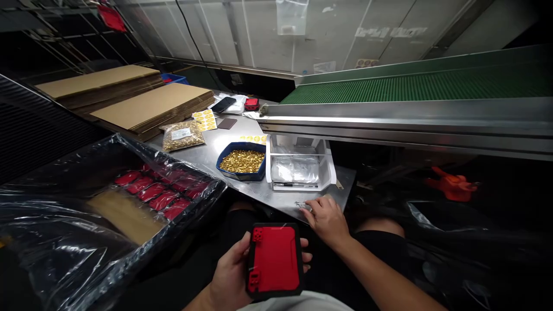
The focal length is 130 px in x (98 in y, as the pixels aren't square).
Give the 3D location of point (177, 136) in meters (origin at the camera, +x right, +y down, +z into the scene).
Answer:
(-0.433, -0.113, 0.599)

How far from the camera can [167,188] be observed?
0.565 metres

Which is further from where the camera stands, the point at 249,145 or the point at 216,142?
the point at 216,142

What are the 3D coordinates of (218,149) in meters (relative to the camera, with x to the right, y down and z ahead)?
(-0.248, -0.036, 0.592)

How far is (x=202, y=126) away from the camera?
2.276ft

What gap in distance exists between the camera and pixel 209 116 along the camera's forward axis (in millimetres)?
711

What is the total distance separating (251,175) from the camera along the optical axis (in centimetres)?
42.8

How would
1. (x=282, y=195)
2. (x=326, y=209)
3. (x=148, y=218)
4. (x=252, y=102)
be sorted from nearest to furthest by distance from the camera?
1. (x=326, y=209)
2. (x=282, y=195)
3. (x=148, y=218)
4. (x=252, y=102)

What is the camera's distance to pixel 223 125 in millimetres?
697

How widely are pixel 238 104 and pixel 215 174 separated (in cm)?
53.4

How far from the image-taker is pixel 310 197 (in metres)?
0.436

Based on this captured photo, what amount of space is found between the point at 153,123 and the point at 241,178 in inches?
22.70

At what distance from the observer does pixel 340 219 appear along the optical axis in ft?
1.009

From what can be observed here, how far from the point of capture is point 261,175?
0.437 m

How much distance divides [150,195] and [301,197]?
587 millimetres

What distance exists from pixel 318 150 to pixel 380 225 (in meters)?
0.363

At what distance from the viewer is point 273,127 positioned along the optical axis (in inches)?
17.83

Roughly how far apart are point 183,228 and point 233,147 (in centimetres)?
34.6

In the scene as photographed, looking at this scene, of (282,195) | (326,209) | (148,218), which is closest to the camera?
(326,209)

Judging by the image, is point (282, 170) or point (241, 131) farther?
point (241, 131)

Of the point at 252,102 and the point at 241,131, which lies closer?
the point at 241,131

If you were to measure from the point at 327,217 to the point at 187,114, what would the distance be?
882 mm

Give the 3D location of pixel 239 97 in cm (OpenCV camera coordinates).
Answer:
(-20.6, -44.9, 78.7)
